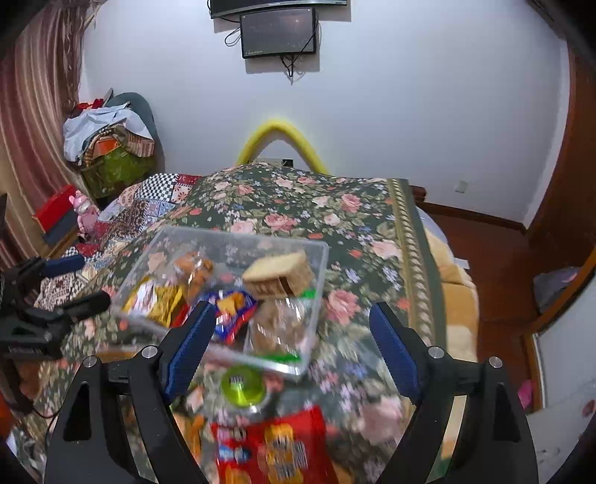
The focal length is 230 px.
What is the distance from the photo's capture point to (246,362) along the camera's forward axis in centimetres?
18.9

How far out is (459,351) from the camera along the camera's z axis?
9.15 inches

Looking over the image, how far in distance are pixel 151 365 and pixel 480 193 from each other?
1891 mm

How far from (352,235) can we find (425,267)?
5.90 inches

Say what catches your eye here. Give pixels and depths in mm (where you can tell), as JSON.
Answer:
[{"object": "round green jelly cup", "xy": [242, 385], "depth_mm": 196}, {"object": "red snack bag", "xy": [275, 450]}, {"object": "wall-mounted black screen", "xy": [279, 31]}, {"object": "yellow padded arch", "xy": [281, 127], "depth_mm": 1227}, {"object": "dark green floral tablecloth", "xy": [298, 208], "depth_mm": 517}]

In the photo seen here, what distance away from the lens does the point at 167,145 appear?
1.401 metres

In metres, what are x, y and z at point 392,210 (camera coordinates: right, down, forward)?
(0.216, -0.079, 0.458)

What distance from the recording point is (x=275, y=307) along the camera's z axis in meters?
0.254

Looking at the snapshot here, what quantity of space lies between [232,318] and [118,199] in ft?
3.683

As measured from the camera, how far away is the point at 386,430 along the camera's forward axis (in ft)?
0.556

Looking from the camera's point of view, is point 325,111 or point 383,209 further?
point 325,111

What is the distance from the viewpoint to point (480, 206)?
1.297 m

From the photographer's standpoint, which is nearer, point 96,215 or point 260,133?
point 96,215

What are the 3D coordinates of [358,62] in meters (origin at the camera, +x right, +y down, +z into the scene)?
(0.352, -0.974, 0.886)

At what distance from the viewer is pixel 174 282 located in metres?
0.278

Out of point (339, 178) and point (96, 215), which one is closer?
point (339, 178)

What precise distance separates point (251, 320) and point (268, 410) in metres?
0.106

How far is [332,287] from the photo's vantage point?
329 millimetres
